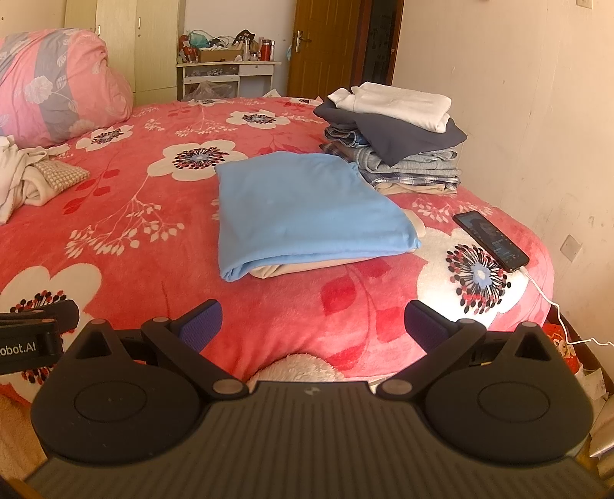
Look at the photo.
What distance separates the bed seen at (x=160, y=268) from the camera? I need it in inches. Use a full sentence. The distance from the camera to the bed seen at (x=160, y=268) is 12.6 inches.
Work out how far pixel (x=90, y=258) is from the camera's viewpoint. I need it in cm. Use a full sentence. The range from the camera to pixel (x=90, y=258) is 31.6 centimeters.
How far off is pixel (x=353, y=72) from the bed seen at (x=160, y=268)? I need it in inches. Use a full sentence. Pixel (x=353, y=72) lies at a distance from the bed seen at (x=160, y=268) of about 111.3 inches.
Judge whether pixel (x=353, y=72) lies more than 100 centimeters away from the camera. Yep.
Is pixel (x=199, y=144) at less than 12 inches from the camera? Nope.
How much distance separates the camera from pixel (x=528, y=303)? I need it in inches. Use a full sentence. The estimated depth of pixel (x=528, y=303) from the camera is 15.6 inches.
